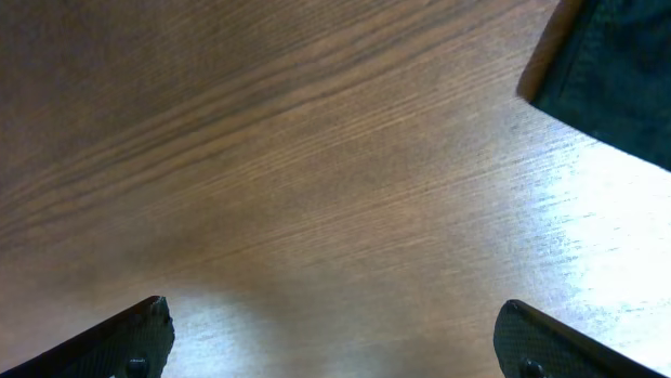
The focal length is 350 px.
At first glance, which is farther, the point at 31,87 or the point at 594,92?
the point at 31,87

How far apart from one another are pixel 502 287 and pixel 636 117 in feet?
0.395

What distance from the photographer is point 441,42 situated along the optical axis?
0.577 feet

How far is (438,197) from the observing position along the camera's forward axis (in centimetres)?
21.0

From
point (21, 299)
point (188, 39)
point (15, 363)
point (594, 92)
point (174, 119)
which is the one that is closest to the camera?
point (594, 92)

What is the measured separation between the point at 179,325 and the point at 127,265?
0.216 feet

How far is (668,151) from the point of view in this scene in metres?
0.176

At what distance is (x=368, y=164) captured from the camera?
0.683 ft

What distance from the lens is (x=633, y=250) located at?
20.3 cm

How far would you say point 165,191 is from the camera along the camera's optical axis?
9.46 inches

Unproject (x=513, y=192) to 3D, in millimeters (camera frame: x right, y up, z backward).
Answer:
(102, -2, -201)

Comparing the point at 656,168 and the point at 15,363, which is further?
the point at 15,363

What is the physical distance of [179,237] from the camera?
0.835ft

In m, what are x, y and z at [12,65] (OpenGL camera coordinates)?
(-0.207, 0.079, -0.221)

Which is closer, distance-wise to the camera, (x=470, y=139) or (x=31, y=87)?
(x=470, y=139)

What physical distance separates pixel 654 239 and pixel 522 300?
0.261 feet

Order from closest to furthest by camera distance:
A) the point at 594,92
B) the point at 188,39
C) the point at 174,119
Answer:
1. the point at 594,92
2. the point at 188,39
3. the point at 174,119

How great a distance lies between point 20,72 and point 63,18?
53mm

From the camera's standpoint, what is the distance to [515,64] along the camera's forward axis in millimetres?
174

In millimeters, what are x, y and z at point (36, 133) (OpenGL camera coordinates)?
(-207, 38, -239)

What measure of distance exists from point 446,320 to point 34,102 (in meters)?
0.315

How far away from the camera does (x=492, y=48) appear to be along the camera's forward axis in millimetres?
173

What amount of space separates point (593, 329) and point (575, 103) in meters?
0.156
